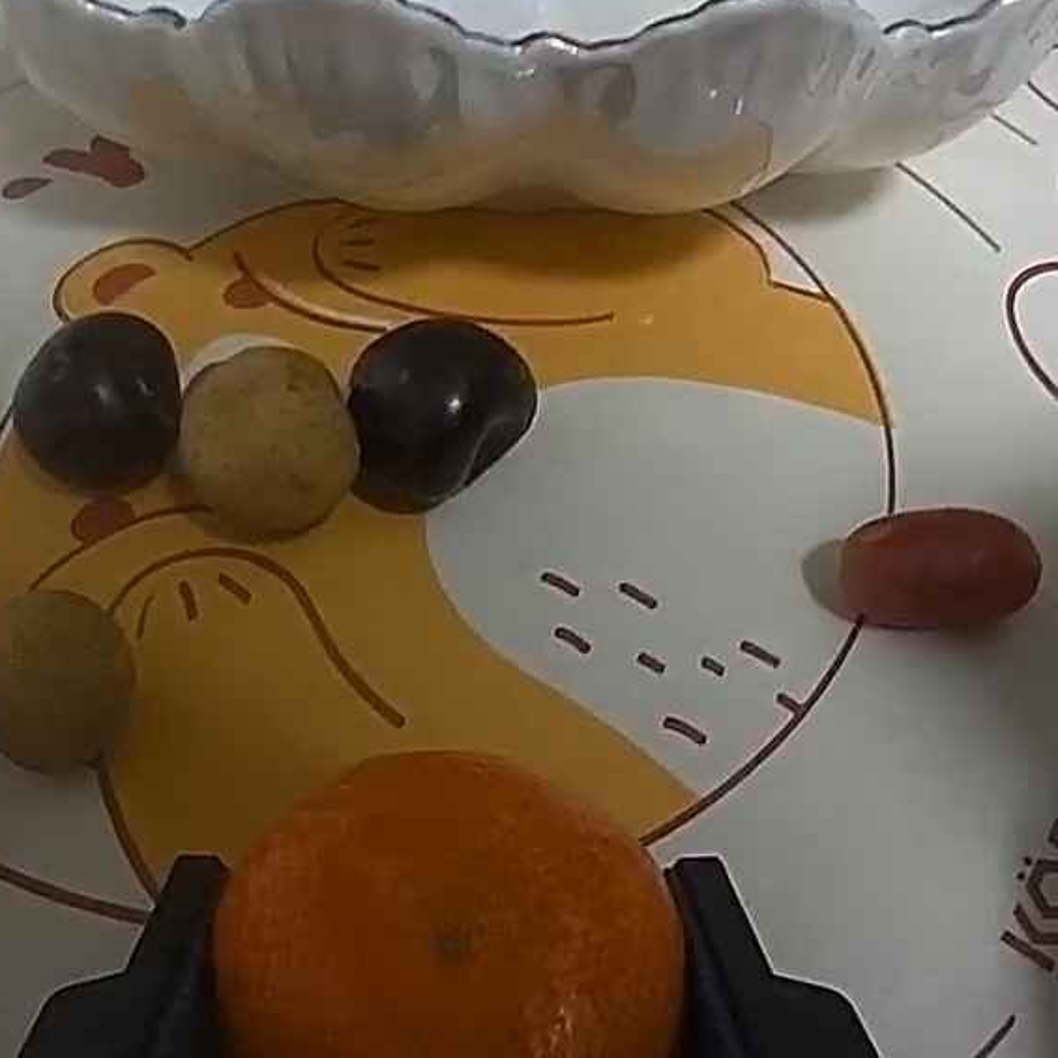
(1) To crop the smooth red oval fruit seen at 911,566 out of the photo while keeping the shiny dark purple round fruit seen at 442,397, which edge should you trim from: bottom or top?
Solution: bottom
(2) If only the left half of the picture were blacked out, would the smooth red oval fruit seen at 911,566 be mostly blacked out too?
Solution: no
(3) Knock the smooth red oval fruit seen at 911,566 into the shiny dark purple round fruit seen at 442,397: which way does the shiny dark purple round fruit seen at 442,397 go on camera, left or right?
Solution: left
